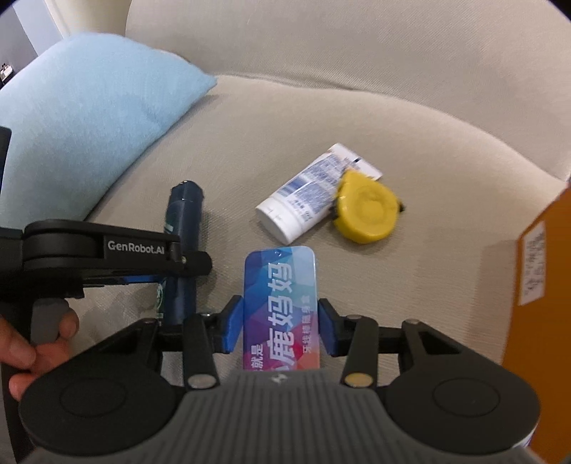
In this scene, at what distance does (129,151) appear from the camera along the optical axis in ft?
1.11

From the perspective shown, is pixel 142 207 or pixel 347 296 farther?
pixel 142 207

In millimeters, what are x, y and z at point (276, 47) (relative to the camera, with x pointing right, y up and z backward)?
(-24, 334, -367)

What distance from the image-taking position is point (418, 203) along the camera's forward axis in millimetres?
245

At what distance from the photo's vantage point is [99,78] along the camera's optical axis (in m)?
0.26

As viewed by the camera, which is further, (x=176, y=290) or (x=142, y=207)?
(x=142, y=207)

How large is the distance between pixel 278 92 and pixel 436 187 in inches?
11.13

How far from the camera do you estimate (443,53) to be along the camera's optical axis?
25.2 cm

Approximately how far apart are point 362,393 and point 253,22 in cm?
52.4

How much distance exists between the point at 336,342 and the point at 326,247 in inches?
5.70

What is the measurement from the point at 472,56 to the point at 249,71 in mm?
384

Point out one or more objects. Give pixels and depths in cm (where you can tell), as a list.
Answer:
- flat blue-and-pink tin (280, 303): 12.8 cm
- yellow tape measure (365, 211): 21.4 cm
- light blue cushion (82, 118): 26.1 cm
- sofa backrest (339, 46): 32.1 cm
- orange cardboard box (538, 285)
- white tube (306, 192): 22.9 cm

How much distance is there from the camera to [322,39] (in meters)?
0.33

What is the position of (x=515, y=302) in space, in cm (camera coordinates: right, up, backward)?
(20.5, -5.4, -17.3)

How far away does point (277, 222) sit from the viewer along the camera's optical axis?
220 millimetres

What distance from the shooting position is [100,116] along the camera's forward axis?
0.28 metres

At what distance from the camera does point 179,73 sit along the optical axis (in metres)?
0.35
